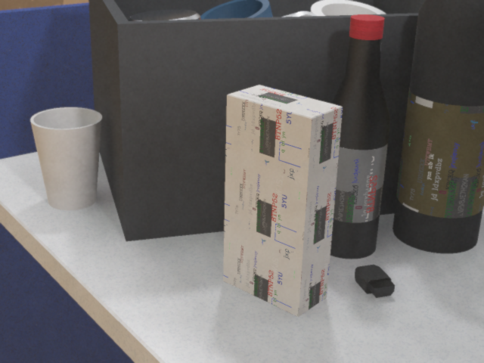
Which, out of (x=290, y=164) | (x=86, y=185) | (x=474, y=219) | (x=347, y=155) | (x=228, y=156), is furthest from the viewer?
(x=86, y=185)

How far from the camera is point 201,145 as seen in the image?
740 millimetres

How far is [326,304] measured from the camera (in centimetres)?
66.1

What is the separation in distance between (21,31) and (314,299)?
71.3cm

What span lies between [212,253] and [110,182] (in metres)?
0.188

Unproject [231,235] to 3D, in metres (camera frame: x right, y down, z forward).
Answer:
(-0.010, 0.048, 0.667)

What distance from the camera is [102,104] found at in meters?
0.883

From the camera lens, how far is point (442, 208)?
0.734 m

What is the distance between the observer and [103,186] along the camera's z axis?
0.883 metres

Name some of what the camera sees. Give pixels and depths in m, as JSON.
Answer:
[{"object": "cup", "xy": [69, 155], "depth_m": 0.787}, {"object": "bottle", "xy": [361, 143], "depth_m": 0.689}]

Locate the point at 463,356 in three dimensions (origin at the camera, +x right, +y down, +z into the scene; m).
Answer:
(0.176, 0.139, 0.596)

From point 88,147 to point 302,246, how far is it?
294mm

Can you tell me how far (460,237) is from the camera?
748 millimetres

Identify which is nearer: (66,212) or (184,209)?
(184,209)

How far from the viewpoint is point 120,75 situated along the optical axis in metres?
0.690

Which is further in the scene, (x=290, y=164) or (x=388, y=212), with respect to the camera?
(x=388, y=212)

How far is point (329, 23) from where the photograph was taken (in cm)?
72.6

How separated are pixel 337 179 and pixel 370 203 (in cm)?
4.1
